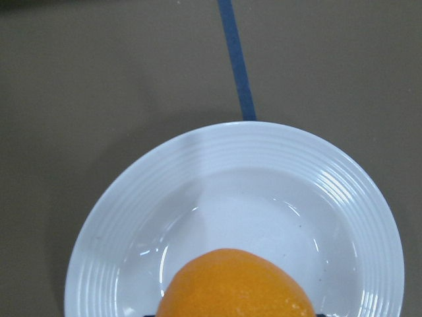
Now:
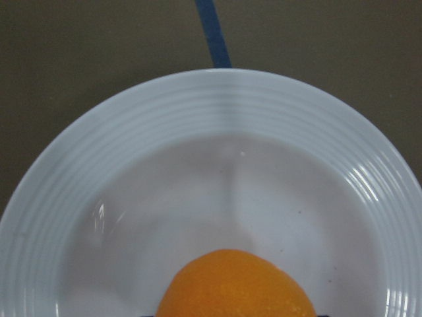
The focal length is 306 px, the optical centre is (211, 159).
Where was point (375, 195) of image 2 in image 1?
[357, 204]
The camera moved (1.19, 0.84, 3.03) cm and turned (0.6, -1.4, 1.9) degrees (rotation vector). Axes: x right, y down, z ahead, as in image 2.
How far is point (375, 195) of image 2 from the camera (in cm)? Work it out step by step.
In image 1: (357, 204)
Lens distortion: small
With the camera's turn undone = (357, 204) rotated by (-0.6, 1.4, -1.9) degrees = (368, 203)
Shift in y = 203 − 195 = 8 px, too small to triangulate
Depth by eye ≈ 16.0 cm
